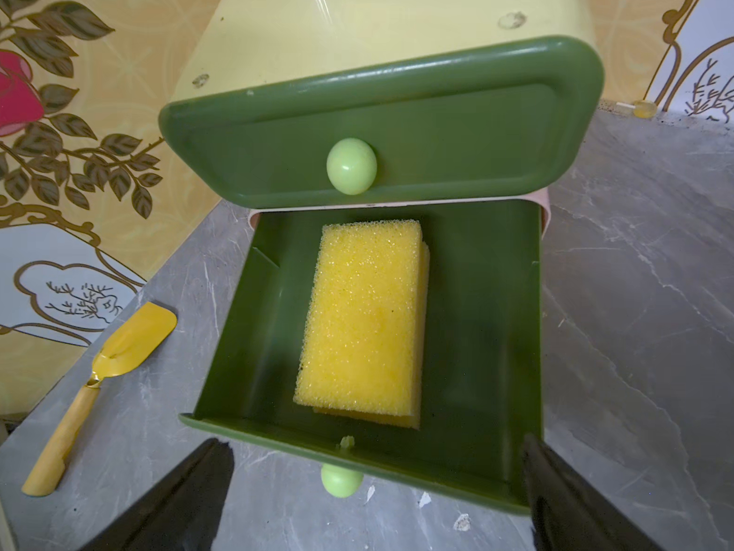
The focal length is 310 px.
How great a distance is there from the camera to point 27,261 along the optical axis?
0.374m

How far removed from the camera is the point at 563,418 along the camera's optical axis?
247 millimetres

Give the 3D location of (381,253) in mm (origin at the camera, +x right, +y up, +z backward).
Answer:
(10, 14, -211)

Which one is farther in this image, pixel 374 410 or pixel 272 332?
pixel 272 332

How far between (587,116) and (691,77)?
0.353 metres

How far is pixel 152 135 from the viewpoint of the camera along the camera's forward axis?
16.53 inches

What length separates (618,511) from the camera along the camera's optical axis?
67 mm

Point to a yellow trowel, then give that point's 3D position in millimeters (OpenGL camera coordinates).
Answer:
(135, 340), at (-266, -70, -361)

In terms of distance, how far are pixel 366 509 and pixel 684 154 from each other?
43.9 cm

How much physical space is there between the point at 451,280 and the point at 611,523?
171 millimetres

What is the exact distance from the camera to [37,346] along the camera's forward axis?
415 millimetres

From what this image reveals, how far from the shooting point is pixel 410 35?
0.123m

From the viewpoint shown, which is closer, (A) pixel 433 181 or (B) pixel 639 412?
(A) pixel 433 181

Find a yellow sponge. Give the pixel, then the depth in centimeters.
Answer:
(364, 318), 19.7 centimeters

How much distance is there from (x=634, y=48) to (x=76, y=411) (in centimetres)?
69.6

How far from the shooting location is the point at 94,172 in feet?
1.275

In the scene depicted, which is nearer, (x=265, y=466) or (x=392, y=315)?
(x=392, y=315)

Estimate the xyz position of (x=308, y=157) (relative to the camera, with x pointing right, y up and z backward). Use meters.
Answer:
(-0.029, 0.055, -0.158)

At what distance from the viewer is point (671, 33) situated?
1.035 feet
